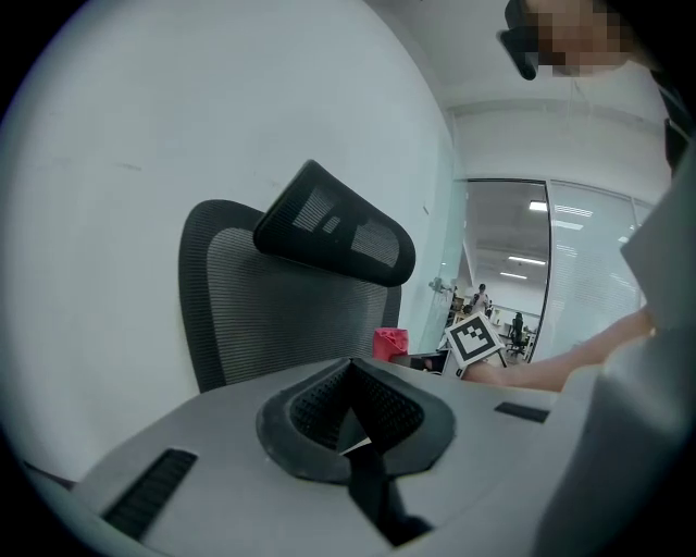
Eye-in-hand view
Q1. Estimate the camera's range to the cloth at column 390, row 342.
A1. 29.2 centimeters

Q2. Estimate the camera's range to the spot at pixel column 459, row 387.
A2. 6.1 centimeters

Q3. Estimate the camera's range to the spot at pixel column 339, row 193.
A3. 27.8 centimeters

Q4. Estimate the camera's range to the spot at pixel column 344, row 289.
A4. 35.4 centimeters

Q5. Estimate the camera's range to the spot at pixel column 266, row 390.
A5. 6.5 centimeters

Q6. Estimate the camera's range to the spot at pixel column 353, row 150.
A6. 43.7 centimeters

